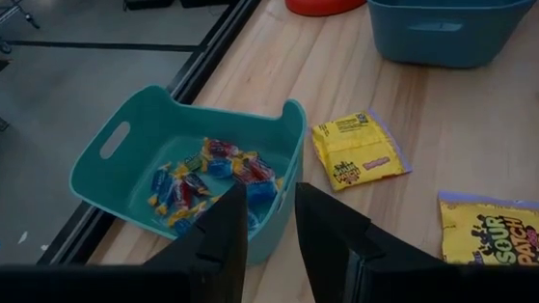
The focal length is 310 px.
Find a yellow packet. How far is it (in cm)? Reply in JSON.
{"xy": [357, 150], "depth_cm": 29.8}
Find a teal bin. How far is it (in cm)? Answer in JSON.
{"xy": [446, 11], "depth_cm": 28.1}
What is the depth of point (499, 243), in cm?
21.3
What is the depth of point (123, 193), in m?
0.337
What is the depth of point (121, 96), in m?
2.028
